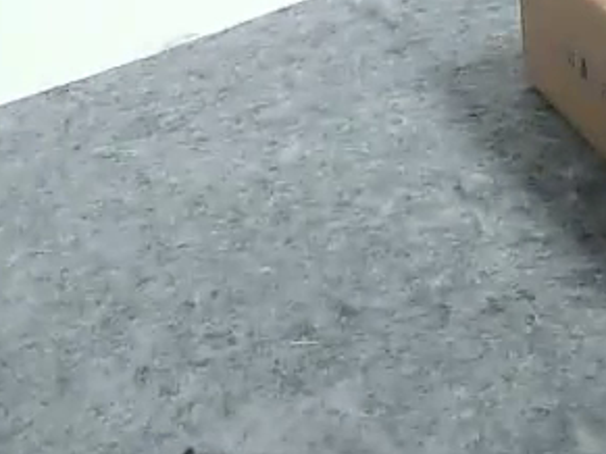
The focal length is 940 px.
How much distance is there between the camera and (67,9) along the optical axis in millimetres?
462

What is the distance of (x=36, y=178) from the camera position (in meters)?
0.396

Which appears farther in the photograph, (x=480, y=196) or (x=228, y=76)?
(x=228, y=76)

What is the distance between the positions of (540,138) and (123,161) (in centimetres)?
16.5

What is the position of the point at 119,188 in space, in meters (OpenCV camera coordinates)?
(-0.074, -0.016, 0.377)

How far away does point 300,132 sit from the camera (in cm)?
38.4

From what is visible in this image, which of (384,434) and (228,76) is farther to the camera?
(228,76)

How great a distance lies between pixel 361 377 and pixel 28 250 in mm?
152

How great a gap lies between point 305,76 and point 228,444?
207 millimetres

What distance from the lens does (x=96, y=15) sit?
0.467 meters

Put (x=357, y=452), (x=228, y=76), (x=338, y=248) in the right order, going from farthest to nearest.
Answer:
(x=228, y=76), (x=338, y=248), (x=357, y=452)

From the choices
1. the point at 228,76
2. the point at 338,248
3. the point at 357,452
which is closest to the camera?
the point at 357,452

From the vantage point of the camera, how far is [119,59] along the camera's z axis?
0.474 metres

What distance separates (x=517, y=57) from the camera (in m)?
0.399

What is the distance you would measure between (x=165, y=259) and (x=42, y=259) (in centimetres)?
5.1

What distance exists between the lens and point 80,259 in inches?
13.50

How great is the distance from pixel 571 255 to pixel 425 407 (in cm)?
7.5

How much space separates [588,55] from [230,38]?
0.636 ft

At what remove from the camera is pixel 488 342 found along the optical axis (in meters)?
0.272

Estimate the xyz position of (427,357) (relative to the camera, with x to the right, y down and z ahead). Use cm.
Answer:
(3.6, 3.8, 27.1)

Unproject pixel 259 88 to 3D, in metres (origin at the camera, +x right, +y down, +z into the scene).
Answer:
(-0.019, -0.060, 0.419)

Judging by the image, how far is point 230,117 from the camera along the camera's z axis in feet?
1.327

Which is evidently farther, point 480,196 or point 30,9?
point 30,9
